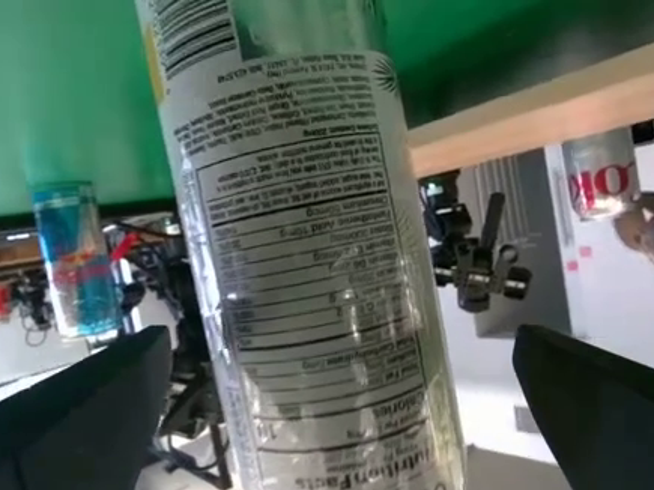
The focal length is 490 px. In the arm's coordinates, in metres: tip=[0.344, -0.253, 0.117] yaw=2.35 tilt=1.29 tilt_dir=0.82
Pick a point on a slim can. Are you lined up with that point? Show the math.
Slim can: pixel (296, 301)
Going straight down, the gripper lands at: (327, 64)
Gap right in the image ≈ -0.012 m
Gap up in the image ≈ 0.011 m (measured parallel to the ground, though from here the point appears below the landing spot)
Image right, in the arm's axes = (cos(yaw), sin(yaw)) = (cos(2.35), sin(2.35)) = (-0.703, 0.711)
Image up, in the arm's axes = (-sin(yaw), cos(yaw)) = (-0.711, -0.703)
Move = gap right × image right + gap up × image up = -0.012 × (-0.703, 0.711) + 0.011 × (-0.711, -0.703) = (0.001, -0.016) m
New position = tip + move = (0.344, -0.253) + (0.001, -0.016) = (0.345, -0.269) m
Length of the move = √(0.001² + (-0.016)²) = 0.016 m
Lined up (within 0.02 m)? 0.016 < 0.02, so yes
